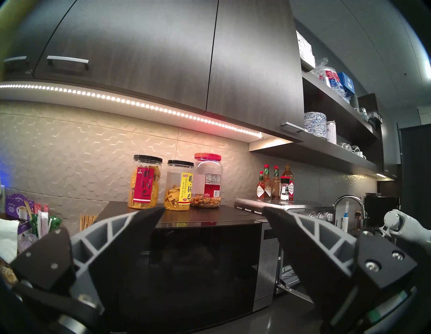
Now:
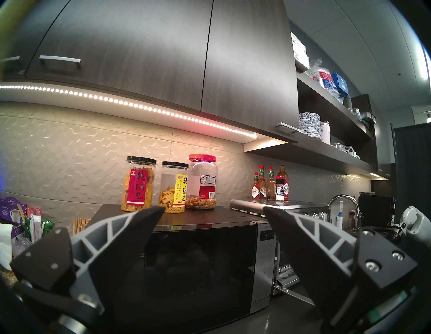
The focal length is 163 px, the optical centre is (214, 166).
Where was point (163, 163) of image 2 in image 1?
[169, 161]
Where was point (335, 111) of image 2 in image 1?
[342, 111]
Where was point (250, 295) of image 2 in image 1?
[253, 292]
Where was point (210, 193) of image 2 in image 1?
[215, 191]
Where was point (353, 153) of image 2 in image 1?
[360, 153]
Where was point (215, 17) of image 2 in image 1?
[220, 17]
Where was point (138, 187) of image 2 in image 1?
[144, 184]
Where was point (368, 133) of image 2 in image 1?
[375, 133]
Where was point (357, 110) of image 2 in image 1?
[363, 109]
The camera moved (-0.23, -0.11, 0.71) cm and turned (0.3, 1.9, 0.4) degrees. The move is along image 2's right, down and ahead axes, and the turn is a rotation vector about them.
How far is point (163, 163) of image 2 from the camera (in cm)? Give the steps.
Same point in image 1: (169, 161)
Lens distortion: small
Without the rotation = (169, 161) rotated by (-0.3, -1.9, -0.4) degrees = (163, 162)
Shift in y = 162 - 163 = -1 px, too small to triangulate
Depth ~ 55.7 cm
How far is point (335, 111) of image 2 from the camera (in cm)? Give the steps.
Same point in image 1: (342, 111)
Lens distortion: too large to triangulate
Depth ~ 107.8 cm
